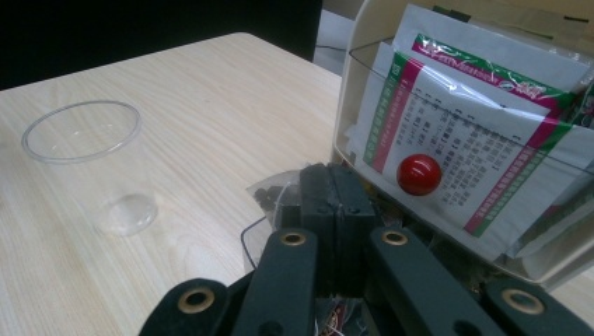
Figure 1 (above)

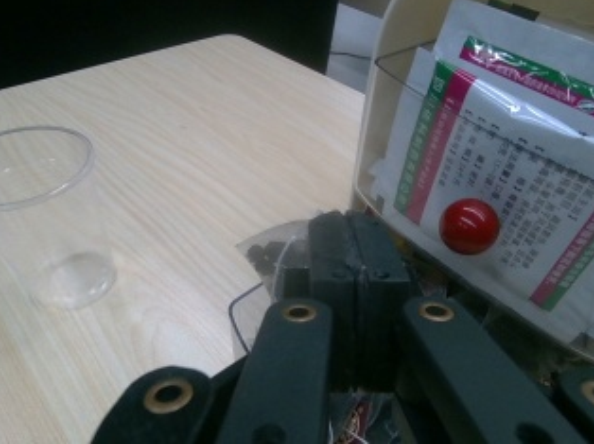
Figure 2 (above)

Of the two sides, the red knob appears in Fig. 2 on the right.
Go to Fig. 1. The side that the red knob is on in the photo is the right.
